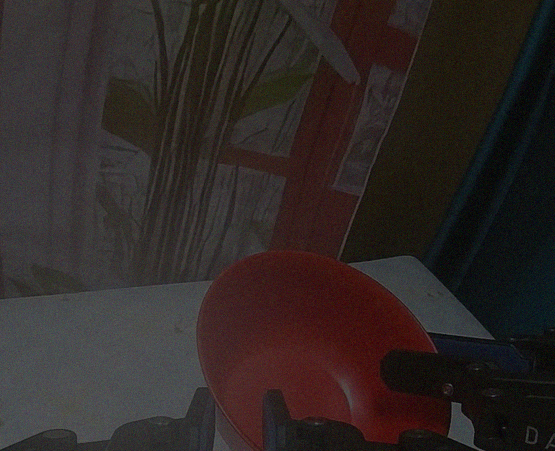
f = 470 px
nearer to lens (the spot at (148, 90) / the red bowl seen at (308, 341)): The red bowl seen at (308, 341).
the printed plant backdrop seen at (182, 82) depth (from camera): 37.4 centimeters.
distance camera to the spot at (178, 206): 44.0 centimeters.
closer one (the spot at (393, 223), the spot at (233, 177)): The spot at (233, 177).
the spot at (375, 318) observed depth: 22.3 centimeters.
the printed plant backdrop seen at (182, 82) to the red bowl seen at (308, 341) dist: 24.6 centimeters.
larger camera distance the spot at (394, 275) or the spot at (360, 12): The spot at (394, 275).
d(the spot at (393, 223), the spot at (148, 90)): 39.3 centimeters.
